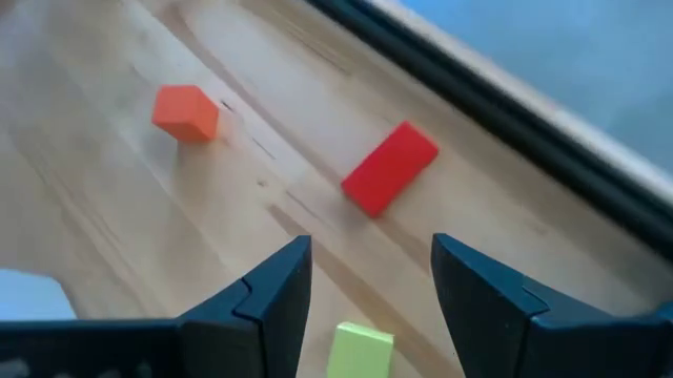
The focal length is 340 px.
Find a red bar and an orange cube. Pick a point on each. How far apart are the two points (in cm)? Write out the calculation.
Red bar: at (391, 169), depth ≈ 21.6 cm
Orange cube: at (186, 112), depth ≈ 23.1 cm
Offset across the image ≈ 14.3 cm
Depth offset = 23.1 - 21.6 = 1.5 cm
Distance = sqrt(offset across the image^2 + depth offset^2) = sqrt(14.3^2 + 1.5^2) = 14.4 cm
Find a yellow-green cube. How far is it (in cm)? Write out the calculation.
Position in the image: (364, 350)
Opposite edges: (330, 350), (393, 350)
Apparent size = 393 - 330 = 63 px
True size ≈ 3.2 cm
Distance = focal length * true size / apparent size = 340 * 3.2 / 63 = 17.3 cm
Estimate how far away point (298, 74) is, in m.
0.263
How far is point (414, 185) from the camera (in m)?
0.226
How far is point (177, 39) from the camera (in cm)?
29.1
